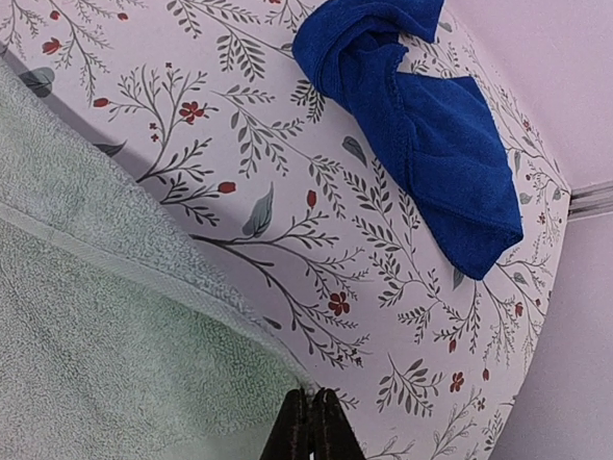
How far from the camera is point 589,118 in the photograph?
31.9 cm

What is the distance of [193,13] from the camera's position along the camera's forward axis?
0.615ft

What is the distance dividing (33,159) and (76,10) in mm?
101

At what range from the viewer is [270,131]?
7.89 inches

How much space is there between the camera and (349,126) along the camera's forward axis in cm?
22.6

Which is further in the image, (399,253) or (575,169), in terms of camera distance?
(575,169)

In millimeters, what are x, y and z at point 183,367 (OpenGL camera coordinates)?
(-58, -65, -152)

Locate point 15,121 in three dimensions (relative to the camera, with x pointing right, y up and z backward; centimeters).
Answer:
(-14.3, 5.2, -12.7)

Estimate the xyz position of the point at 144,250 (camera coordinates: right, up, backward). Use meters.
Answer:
(-0.072, -0.009, -0.145)

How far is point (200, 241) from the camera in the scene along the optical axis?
17.5 cm

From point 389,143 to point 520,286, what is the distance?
20.4 centimetres

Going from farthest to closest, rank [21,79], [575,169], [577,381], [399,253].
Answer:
[575,169], [577,381], [399,253], [21,79]

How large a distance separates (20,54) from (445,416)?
1.226 ft

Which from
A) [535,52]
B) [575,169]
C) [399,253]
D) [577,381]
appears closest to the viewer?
[399,253]

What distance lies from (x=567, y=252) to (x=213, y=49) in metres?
0.474

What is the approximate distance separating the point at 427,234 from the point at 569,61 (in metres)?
0.284

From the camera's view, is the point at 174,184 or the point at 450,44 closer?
the point at 174,184

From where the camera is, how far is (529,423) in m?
0.277

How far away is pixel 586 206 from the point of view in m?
0.393

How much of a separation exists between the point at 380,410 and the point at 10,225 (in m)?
0.235

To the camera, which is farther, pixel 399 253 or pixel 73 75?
pixel 399 253

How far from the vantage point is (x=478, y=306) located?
0.260 meters

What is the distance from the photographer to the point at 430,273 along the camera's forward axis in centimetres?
24.0
